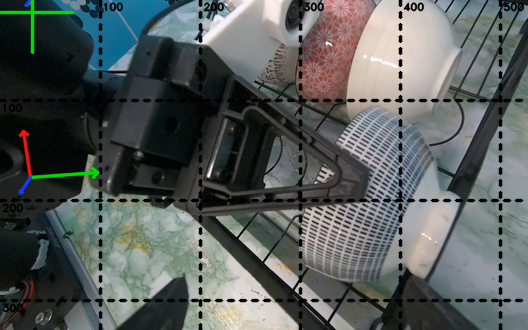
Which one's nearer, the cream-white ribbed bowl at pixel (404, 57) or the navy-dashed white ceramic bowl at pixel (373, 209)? navy-dashed white ceramic bowl
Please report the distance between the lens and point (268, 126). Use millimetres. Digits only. 129
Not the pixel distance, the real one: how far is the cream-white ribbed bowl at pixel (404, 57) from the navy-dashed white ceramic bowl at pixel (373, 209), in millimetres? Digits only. 120
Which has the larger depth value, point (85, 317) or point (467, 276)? point (85, 317)
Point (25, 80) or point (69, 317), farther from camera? point (69, 317)
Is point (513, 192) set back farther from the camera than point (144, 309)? yep
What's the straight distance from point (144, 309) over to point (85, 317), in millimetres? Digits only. 268
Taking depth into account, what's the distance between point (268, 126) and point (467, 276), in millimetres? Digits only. 208
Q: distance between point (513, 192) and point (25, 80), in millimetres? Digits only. 359
